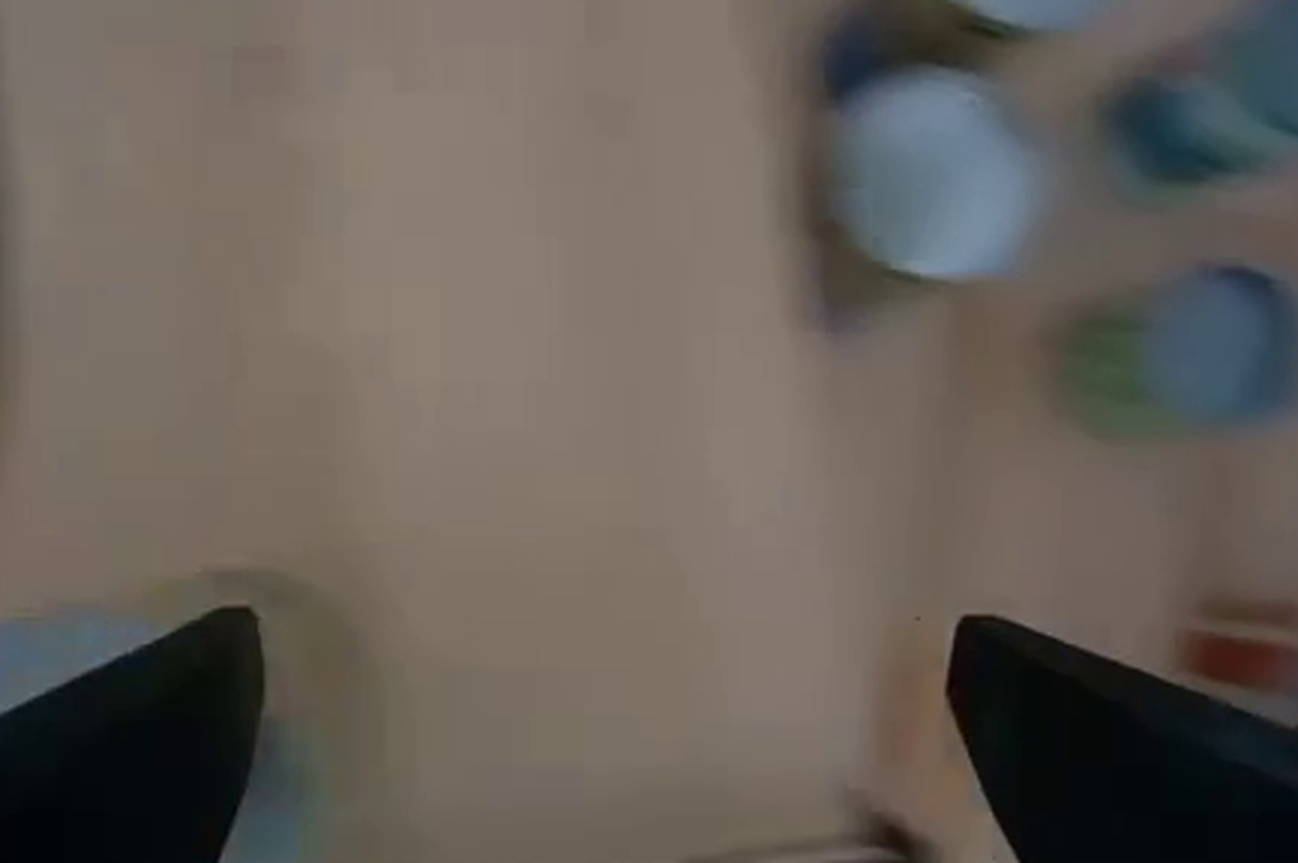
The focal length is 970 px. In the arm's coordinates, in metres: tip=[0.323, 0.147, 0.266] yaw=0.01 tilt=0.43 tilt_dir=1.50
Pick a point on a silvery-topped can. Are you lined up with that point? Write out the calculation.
Silvery-topped can: at (1293, 82)
Spot straight below the gripper: (567, 618)
Error right in the image ≈ 0.261 m
Error up in the image ≈ 0.182 m
Image right, in the arm's axes = (cos(yaw), sin(yaw)) = (cos(0.01), sin(0.01)) = (1.000, 0.010)
Image up, in the arm's axes = (-sin(yaw), cos(yaw)) = (-0.010, 1.000)
Move = error right * image right + error up * image up = 0.261 * (1.000, 0.010) + 0.182 * (-0.010, 1.000) = (0.259, 0.185) m
Target = tip + move = (0.323, 0.147) + (0.259, 0.185) = (0.582, 0.332) m
Distance to move = sqrt(0.259^2 + 0.185^2) = 0.318 m
Lined up (within 0.02 m)? 0.318 >= 0.02, so no
